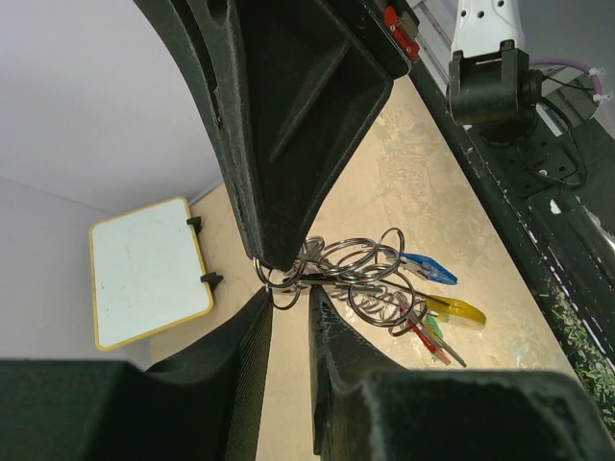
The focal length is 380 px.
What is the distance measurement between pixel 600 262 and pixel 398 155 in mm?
297

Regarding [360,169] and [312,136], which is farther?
[360,169]

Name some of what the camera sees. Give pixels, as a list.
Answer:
- keyring [357,274]

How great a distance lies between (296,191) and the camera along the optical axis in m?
0.128

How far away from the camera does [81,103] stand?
2.093ft

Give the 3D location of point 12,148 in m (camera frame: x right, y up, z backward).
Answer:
(-0.553, 0.157, -0.681)

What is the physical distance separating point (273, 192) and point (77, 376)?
0.307 feet

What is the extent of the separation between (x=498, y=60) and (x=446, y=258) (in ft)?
0.790

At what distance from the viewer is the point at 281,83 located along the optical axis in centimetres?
11.9

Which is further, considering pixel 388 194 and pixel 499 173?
pixel 388 194

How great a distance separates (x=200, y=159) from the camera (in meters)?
0.818

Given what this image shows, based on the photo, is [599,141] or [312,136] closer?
[312,136]

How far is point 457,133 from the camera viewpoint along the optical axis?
0.541 metres

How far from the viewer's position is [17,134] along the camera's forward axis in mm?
661

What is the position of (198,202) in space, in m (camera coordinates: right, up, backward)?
(-0.265, 0.074, -0.869)

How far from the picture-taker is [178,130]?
736 mm

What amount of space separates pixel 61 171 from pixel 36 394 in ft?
2.894

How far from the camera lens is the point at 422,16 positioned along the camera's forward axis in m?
0.630
